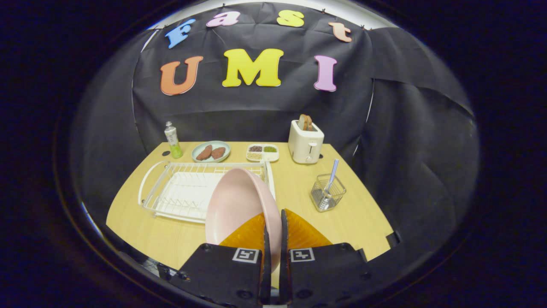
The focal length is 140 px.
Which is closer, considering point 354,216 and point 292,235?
point 292,235

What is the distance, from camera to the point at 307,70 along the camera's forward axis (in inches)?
26.09

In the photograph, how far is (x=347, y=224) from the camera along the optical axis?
33.6cm

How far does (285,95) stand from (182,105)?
25.96 inches

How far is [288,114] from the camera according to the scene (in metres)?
0.822

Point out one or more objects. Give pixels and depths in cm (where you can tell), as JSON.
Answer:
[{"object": "toaster", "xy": [305, 143], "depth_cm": 57.2}, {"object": "wooden table", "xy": [299, 192], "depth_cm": 47.4}, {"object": "wire basket", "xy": [328, 192]}, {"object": "white dish rack", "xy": [179, 192], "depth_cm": 39.4}, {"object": "pink plate", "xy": [237, 205], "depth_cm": 22.6}, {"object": "bottle", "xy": [172, 140], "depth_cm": 53.4}]

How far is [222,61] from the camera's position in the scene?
555 mm

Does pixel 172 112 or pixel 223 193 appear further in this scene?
pixel 172 112

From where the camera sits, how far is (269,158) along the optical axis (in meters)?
0.646

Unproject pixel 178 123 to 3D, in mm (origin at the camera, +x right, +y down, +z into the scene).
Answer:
(-660, -263, 719)

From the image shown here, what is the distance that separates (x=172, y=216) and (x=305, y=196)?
1.479ft

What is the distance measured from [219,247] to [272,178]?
307 millimetres

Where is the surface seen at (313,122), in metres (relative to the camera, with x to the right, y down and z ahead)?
(0.240, -0.271, 0.870)

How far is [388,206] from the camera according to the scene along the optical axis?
0.600m

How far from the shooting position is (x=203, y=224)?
0.310 metres

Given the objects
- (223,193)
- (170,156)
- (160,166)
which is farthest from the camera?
(170,156)

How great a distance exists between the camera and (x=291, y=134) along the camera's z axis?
70.2 centimetres

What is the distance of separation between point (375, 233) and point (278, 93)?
35.37 inches
